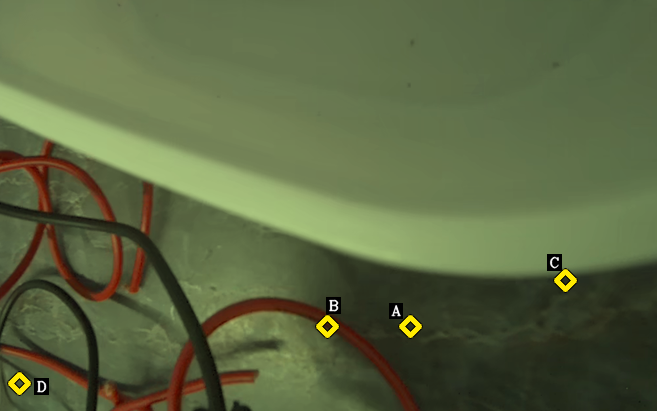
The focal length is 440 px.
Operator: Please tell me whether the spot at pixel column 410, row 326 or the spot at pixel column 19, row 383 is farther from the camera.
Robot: the spot at pixel column 19, row 383
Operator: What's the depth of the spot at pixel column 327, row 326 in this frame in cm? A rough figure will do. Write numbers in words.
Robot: thirteen centimetres
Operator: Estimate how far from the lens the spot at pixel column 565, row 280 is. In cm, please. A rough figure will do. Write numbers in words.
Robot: eleven centimetres
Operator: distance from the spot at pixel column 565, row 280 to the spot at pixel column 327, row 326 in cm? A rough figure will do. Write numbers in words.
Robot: five centimetres
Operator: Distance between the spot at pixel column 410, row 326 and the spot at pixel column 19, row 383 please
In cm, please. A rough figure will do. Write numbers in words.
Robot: sixteen centimetres
